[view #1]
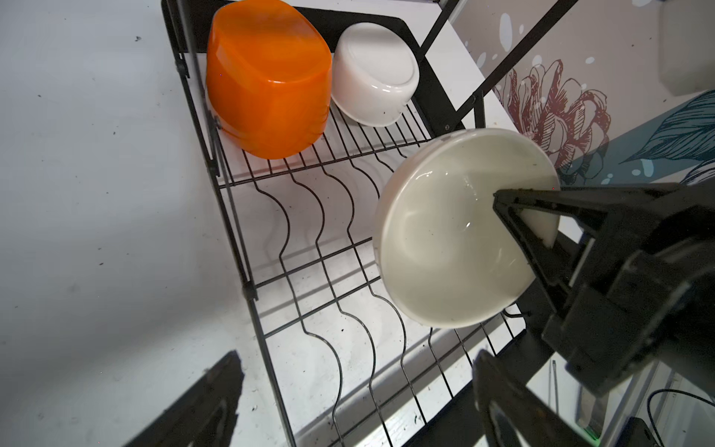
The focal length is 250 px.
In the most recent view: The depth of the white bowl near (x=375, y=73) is 27.0cm.
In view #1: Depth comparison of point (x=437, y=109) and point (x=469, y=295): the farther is point (x=437, y=109).
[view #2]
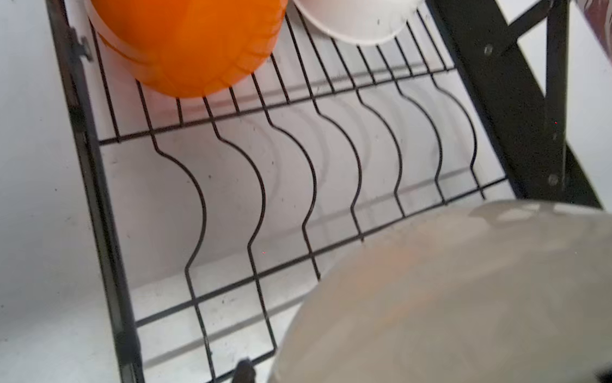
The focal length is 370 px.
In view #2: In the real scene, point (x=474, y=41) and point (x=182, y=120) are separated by 22.4cm, point to point.
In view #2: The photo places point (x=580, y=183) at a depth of 25.5cm.
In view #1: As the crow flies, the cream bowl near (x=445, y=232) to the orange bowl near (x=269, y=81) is 16.9cm.
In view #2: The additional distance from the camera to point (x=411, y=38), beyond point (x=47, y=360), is 12.1cm.
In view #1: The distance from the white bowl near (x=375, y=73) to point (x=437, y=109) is 10.6cm.
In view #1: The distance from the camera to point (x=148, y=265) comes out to 20.7cm.
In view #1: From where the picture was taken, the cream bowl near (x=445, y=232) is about 19.0cm away.
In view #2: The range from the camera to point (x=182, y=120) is 22.3cm.
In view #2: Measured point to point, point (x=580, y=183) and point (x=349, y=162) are 14.6cm apart.
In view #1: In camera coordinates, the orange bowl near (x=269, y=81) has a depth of 18.8cm.
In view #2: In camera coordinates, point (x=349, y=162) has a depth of 26.1cm.
